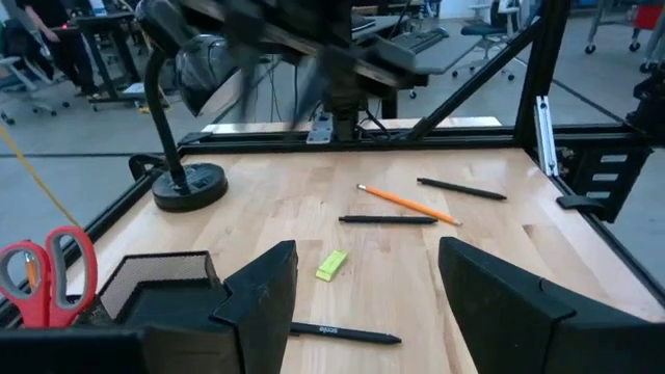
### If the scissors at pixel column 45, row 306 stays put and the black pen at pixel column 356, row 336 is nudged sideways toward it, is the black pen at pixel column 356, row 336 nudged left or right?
Left.

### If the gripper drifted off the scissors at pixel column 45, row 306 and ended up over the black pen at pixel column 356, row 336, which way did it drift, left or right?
Right.

